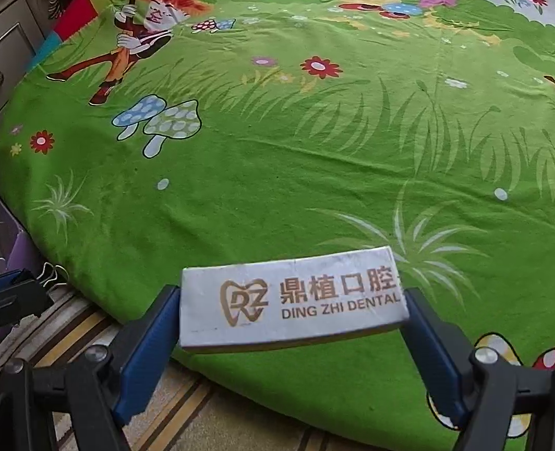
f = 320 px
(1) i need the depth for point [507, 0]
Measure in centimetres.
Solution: Roughly 30.3 cm
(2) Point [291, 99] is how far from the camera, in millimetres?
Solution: Roughly 245 mm
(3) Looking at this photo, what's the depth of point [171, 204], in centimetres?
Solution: Roughly 20.5 cm
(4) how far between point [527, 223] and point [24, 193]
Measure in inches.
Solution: Roughly 15.9 in
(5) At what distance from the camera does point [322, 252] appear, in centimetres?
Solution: Roughly 17.5 cm
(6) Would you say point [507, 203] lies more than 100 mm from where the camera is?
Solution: Yep
